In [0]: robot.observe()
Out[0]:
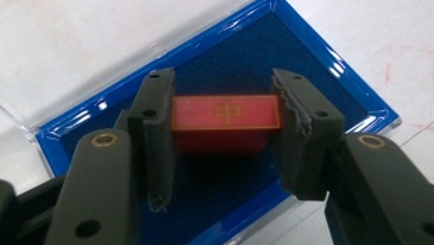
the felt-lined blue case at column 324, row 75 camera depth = 13.7 centimetres
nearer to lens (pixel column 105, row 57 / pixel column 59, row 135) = pixel column 59, row 135
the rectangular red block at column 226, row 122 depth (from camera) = 9.8 centimetres
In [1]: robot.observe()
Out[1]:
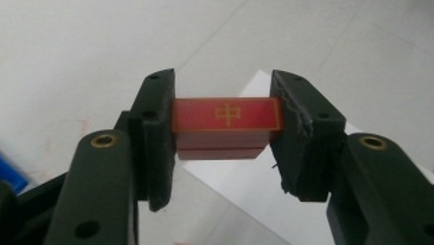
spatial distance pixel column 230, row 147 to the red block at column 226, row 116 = 1.5 centimetres
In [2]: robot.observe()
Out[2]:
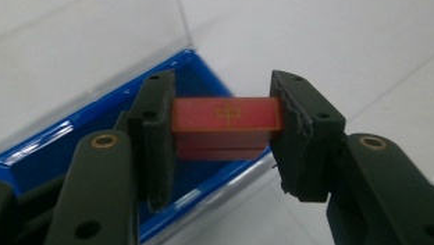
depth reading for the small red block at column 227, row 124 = 10.0 centimetres
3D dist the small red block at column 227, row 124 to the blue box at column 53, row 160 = 11.0 centimetres
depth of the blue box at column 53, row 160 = 15.8 centimetres
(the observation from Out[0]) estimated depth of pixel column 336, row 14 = 16.6 centimetres
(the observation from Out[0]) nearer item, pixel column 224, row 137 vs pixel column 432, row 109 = pixel column 224, row 137
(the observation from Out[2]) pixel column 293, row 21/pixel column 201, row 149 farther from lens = pixel column 293, row 21
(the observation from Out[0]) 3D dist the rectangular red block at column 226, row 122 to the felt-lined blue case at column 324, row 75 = 6.3 centimetres
